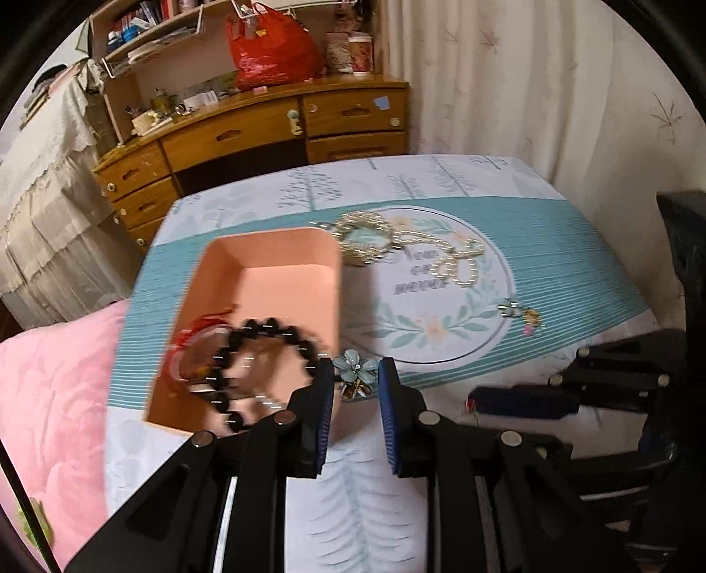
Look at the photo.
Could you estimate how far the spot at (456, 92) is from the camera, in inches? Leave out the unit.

17.9

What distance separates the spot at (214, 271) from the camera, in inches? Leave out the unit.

9.2

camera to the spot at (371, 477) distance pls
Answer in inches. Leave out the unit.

5.9

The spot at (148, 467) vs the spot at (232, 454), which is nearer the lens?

spot at (232, 454)

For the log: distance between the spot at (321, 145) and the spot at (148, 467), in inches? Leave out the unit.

36.2

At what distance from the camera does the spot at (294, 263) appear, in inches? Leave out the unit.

10.2

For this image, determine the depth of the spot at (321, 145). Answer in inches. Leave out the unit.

31.2

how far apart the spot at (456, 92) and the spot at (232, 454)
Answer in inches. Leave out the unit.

27.8

